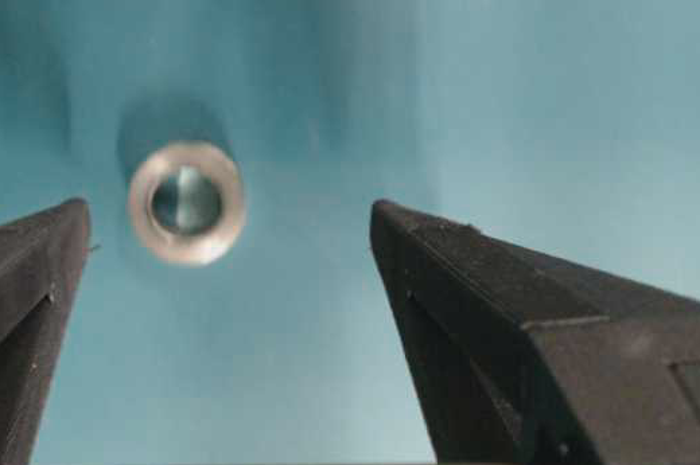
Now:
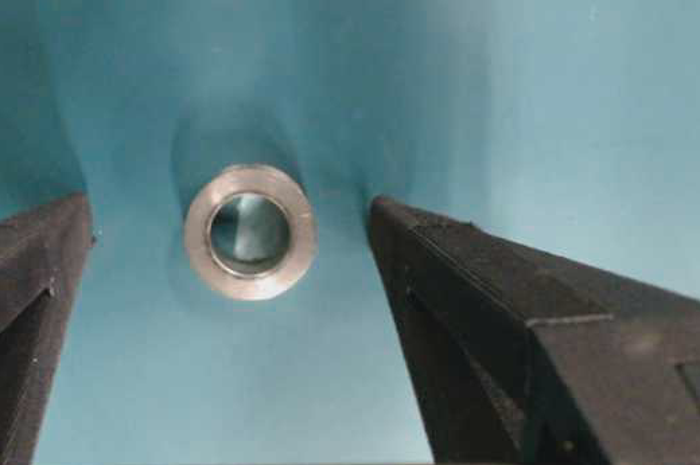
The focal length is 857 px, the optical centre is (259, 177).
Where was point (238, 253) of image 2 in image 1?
[178, 221]
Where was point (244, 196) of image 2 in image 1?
[181, 169]
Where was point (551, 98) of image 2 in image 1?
[458, 81]
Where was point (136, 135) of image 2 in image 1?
[84, 118]
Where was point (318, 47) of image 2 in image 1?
[247, 37]
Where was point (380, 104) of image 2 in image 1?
[304, 87]
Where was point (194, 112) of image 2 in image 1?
[136, 97]
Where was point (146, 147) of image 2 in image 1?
[93, 129]
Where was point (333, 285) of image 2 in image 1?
[264, 251]
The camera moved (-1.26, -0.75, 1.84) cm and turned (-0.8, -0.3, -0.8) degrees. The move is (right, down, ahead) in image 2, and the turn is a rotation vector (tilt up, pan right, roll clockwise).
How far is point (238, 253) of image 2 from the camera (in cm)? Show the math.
In image 1: (178, 221)
Lens distortion: small
Without the rotation = (178, 221) rotated by (0.8, 0.3, 0.8) degrees = (182, 208)
Parallax in x = 182 - 238 = -56 px
Pixels from centre = 182 - 259 = -77 px
Depth = (focal length * move right - pixels from centre * move ahead) / parallax = (857 * (-1.26) - (-77) * 1.84) / (-56) = (-1079.82 - (-141.68)) / (-56) = -938.14 / (-56) = 16.8 cm
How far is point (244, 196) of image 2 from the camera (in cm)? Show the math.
In image 1: (181, 169)
Lens distortion: small
Without the rotation = (181, 169) rotated by (0.8, 0.3, 0.8) degrees = (186, 156)
Parallax in x = 186 - 244 = -58 px
Pixels from centre = 186 - 259 = -73 px
Depth = (focal length * move right - pixels from centre * move ahead) / parallax = (857 * (-1.26) - (-73) * 1.84) / (-58) = (-1079.82 - (-134.32)) / (-58) = -945.5 / (-58) = 16.3 cm
